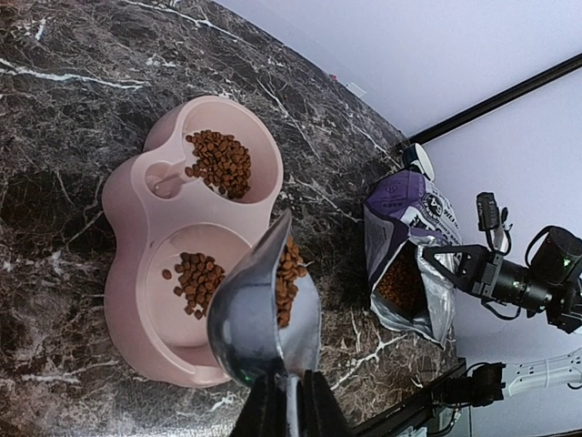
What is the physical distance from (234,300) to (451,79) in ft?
2.99

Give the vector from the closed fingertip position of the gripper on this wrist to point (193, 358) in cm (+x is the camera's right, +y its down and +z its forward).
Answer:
(-7.7, 6.1, 14.3)

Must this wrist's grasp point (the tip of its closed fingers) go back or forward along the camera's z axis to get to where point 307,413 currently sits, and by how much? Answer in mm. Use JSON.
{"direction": "back", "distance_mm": 26}

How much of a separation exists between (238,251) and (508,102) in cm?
98.7

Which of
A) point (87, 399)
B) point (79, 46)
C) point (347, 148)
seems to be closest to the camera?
point (87, 399)

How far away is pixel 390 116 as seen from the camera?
89.7 cm

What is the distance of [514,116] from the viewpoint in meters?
0.76

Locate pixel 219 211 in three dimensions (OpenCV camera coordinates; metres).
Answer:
(-0.056, -0.007, 0.274)

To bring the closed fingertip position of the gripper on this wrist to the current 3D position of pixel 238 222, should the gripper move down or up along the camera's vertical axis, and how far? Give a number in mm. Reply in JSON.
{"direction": "up", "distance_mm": 51}

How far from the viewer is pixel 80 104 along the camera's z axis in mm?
255

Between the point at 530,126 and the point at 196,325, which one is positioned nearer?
the point at 196,325

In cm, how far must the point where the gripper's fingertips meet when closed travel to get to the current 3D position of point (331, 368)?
32.0

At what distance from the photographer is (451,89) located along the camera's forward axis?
781 mm

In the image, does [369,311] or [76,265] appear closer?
[76,265]

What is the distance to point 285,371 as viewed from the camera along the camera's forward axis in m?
0.09

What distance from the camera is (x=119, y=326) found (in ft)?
0.68

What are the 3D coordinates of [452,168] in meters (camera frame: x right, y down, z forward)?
(0.551, -0.164, 0.907)

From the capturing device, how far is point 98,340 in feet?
0.68

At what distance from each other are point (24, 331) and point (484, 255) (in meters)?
0.50

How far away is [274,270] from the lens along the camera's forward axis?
111 millimetres

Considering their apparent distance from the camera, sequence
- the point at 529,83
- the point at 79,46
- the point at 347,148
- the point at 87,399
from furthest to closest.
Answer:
1. the point at 529,83
2. the point at 347,148
3. the point at 79,46
4. the point at 87,399

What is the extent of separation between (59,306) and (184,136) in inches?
8.47

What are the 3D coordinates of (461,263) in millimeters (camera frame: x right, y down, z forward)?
(248, 61, 383)

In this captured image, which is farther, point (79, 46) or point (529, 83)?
point (529, 83)

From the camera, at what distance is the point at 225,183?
33.6 centimetres

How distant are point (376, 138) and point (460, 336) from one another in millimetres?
625
